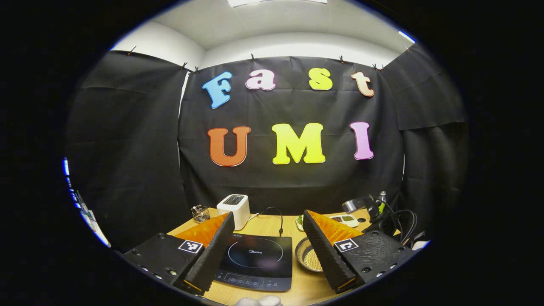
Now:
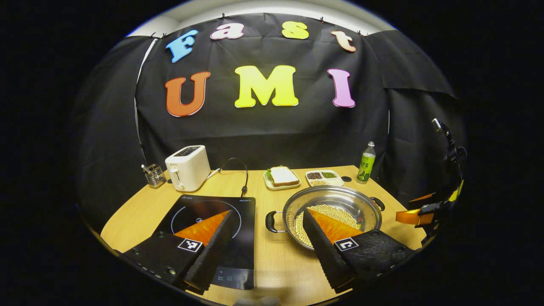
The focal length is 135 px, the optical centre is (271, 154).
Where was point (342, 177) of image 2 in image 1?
[358, 219]
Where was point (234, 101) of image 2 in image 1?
[272, 158]
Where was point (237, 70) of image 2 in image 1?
[273, 128]
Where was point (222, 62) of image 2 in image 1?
[260, 117]
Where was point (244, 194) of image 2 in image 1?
[281, 234]
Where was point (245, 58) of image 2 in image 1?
[279, 114]
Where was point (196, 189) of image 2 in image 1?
[240, 229]
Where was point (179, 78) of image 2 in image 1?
[221, 128]
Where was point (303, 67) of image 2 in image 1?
[329, 123]
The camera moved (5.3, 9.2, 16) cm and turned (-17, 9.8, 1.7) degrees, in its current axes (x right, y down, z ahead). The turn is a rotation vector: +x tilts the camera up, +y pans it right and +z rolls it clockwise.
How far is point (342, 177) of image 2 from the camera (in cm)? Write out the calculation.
Same point in image 1: (358, 219)
Lens distortion: too large to triangulate
Depth by eye: about 51.5 cm
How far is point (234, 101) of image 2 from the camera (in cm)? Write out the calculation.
Same point in image 1: (272, 158)
Lens distortion: too large to triangulate
Depth by eye: about 63.0 cm
